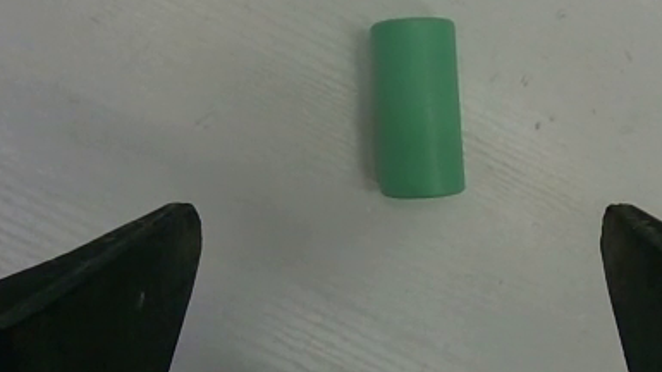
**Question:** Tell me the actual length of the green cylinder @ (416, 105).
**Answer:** I'd guess 5.9 cm.

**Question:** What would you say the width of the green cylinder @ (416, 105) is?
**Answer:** I'd say 2.9 cm.

